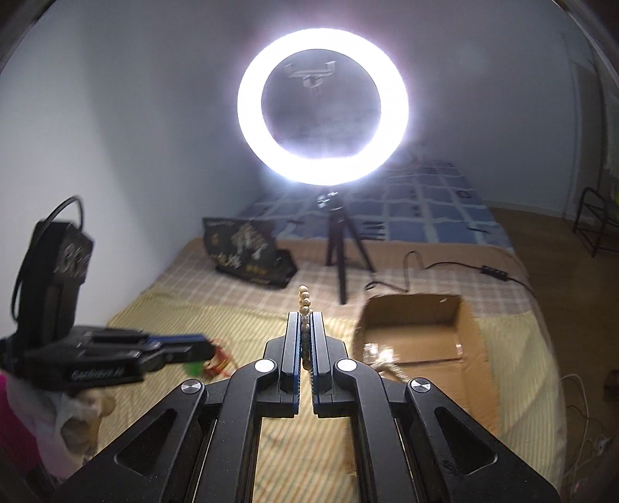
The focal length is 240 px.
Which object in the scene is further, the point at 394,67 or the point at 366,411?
the point at 394,67

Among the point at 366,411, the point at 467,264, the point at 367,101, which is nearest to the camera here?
the point at 366,411

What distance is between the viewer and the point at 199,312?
1.568 ft

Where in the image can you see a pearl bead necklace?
(304,300)

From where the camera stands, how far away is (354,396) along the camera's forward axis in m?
0.07

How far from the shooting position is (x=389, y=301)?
350mm

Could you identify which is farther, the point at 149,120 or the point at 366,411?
the point at 149,120

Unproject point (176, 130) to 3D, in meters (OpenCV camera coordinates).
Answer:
(-0.423, -0.423, 0.626)

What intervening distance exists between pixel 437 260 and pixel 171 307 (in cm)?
63.2

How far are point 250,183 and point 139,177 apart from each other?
0.58 meters

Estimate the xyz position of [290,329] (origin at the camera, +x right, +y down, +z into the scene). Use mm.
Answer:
(-6, 32, 104)

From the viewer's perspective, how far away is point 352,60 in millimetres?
242

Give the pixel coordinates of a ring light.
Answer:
[323,116]

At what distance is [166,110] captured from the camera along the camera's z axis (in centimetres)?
56.0

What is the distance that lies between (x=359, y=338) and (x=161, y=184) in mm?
688

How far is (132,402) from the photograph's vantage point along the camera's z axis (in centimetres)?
29.3

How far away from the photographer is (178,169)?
2.198 feet

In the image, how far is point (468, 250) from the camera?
0.49m

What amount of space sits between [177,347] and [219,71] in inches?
41.71
